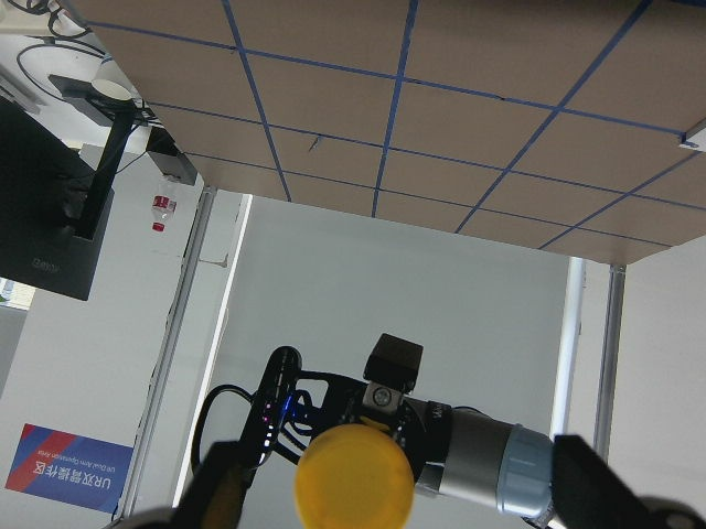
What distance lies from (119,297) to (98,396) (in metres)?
0.470

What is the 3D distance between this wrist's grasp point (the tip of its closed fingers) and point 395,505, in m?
0.047

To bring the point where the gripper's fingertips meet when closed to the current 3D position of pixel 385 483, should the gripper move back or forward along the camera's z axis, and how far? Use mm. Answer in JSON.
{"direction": "forward", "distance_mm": 38}

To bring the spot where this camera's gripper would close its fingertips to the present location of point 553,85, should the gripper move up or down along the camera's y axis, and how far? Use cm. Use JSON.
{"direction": "up", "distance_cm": 30.5}

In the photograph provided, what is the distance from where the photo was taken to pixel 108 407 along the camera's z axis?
2383 mm

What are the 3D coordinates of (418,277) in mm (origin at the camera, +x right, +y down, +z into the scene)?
(312, 62, 2527)

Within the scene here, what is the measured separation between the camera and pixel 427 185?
3.769 ft

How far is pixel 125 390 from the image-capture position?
239.9cm

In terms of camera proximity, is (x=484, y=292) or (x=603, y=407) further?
(x=484, y=292)

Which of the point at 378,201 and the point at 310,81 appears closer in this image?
the point at 310,81

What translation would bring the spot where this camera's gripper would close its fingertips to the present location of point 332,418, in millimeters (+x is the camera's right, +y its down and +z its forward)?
(-27, 47, 190)

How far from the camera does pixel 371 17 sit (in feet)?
2.107

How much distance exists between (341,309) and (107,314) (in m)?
1.120

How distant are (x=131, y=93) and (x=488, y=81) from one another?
68.1cm

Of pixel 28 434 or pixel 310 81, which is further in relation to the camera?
pixel 28 434

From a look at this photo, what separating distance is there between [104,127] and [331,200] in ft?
2.008

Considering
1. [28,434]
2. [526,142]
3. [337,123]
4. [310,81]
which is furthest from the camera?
[28,434]

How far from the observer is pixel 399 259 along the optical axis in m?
2.542

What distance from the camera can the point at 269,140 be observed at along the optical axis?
1.074 metres

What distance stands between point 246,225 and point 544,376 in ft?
5.347

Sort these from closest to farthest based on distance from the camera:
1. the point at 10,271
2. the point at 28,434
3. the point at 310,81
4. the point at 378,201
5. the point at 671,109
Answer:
the point at 671,109
the point at 310,81
the point at 10,271
the point at 378,201
the point at 28,434

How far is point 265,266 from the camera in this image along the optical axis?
100.29 inches

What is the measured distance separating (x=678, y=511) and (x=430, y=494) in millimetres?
406

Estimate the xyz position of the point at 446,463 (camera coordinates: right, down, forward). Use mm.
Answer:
(79, 174, 449)

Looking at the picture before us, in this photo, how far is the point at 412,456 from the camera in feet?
1.257

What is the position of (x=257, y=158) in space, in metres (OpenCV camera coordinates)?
(-0.225, -0.246, 1.183)

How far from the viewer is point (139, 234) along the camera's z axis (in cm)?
252.0
